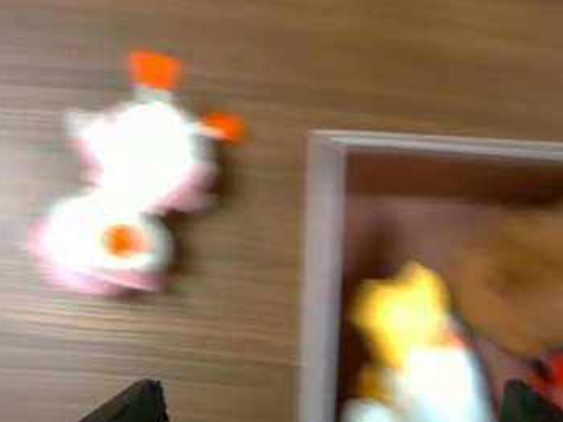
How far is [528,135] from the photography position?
0.315 m

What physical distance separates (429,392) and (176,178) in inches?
6.50

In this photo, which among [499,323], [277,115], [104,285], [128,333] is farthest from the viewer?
[277,115]

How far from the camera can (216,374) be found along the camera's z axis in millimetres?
285

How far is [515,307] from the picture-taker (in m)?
0.226

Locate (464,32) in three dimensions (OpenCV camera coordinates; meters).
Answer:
(0.120, -0.117, 0.332)

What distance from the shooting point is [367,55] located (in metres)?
0.329

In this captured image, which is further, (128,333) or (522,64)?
(522,64)

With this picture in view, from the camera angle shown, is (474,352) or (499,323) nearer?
(499,323)

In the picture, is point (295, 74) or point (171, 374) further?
point (295, 74)

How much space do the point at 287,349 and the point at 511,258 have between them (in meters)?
0.130

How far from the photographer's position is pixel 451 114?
319mm

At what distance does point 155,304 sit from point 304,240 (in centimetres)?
9.0

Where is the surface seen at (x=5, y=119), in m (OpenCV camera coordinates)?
(-0.160, -0.054, 0.321)

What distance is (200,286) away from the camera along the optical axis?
296 mm

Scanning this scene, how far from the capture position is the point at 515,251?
0.751 feet

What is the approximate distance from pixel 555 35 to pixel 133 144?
0.907 feet

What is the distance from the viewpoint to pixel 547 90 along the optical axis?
0.321 metres

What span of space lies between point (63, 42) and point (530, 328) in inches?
12.22

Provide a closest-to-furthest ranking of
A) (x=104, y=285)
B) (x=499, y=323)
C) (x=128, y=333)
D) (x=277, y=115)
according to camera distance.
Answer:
(x=499, y=323) < (x=104, y=285) < (x=128, y=333) < (x=277, y=115)

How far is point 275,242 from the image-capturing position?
0.302 m

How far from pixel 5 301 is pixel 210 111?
6.10 inches

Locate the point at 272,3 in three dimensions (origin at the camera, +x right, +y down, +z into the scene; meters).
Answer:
(-0.005, -0.133, 0.338)
